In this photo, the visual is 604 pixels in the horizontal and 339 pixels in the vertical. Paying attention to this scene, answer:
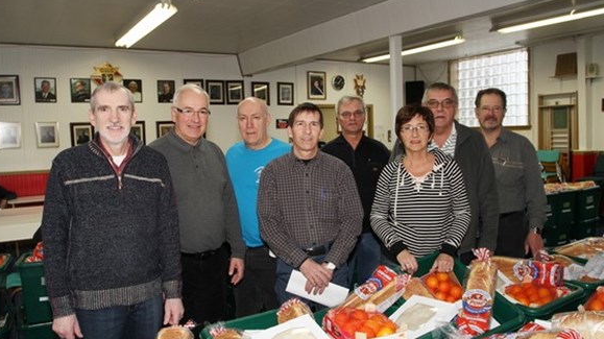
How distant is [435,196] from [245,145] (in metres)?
1.27

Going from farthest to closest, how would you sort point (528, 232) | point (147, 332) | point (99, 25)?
point (99, 25), point (528, 232), point (147, 332)

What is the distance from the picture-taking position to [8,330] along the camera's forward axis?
10.3ft

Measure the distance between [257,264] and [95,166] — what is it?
1.25m

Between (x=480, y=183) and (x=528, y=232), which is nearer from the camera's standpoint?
(x=480, y=183)

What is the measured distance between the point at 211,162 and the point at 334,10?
4.87 meters

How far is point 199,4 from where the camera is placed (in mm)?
6058

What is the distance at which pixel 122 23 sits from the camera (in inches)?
273

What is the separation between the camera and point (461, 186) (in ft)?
7.27

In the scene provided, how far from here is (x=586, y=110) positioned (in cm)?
968

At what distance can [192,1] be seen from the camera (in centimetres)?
590

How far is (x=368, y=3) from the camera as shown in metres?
6.35

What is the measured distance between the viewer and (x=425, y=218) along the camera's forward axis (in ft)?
7.14

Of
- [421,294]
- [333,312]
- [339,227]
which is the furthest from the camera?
[339,227]

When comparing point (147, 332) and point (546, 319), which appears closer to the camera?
point (546, 319)

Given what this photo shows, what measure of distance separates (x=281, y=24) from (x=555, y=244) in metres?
5.13

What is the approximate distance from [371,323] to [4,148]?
352 inches

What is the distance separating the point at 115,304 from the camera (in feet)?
6.01

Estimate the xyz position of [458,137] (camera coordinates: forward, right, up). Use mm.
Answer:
(2564, 871, 180)

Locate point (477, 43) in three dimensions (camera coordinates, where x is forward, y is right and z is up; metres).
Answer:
(9.97, 3.79, 2.73)

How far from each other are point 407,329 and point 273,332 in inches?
15.5

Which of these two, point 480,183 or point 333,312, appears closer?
point 333,312

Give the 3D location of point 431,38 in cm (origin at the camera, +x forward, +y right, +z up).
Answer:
(866, 243, 247)
